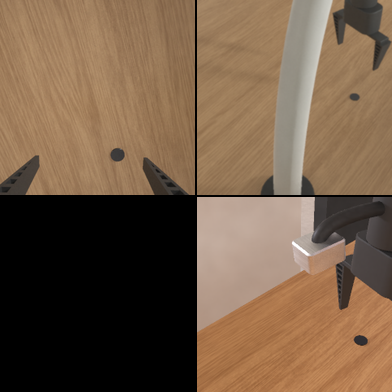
Quick check: how far is the coin at x=117, y=154 from the surface at x=13, y=114 in millimetres? Roughly is fine. -> 165 mm
Estimate how far the surface at x=12, y=141 lies from the surface at x=26, y=100 in the physical scene. (in millimetres) Roughly is fine. -> 68 mm
Estimate the distance that separates the surface at x=26, y=118 and the surface at x=51, y=133. (in millimetres) Roughly is fine. -> 43 mm
Work out how far the surface at x=135, y=97 is from the surface at x=1, y=84. (in millimetres) Roughly is fine. -> 191 mm
Find the depth of the surface at x=26, y=118. (in millimetres) Roughly is fine. -> 201 mm
Need depth of the coin at x=117, y=154 from the camera. (in millimetres) Roughly is fine. -> 216 mm
